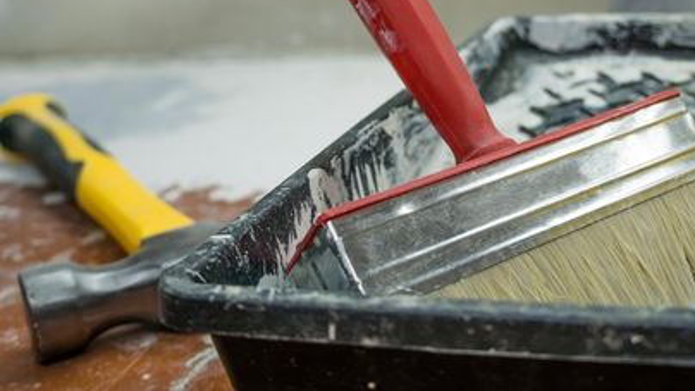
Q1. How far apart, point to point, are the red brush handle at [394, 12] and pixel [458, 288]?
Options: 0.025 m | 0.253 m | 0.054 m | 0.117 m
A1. 0.117 m

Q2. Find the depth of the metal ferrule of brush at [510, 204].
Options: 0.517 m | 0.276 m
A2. 0.517 m

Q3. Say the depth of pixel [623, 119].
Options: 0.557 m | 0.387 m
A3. 0.557 m

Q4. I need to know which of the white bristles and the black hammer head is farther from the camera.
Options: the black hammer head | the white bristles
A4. the black hammer head

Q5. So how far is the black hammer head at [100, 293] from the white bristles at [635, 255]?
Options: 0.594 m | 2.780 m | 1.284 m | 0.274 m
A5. 0.274 m

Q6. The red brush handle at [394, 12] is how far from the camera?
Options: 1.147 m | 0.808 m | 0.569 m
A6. 0.569 m

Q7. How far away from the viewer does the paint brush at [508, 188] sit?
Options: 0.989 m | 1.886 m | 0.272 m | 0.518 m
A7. 0.518 m

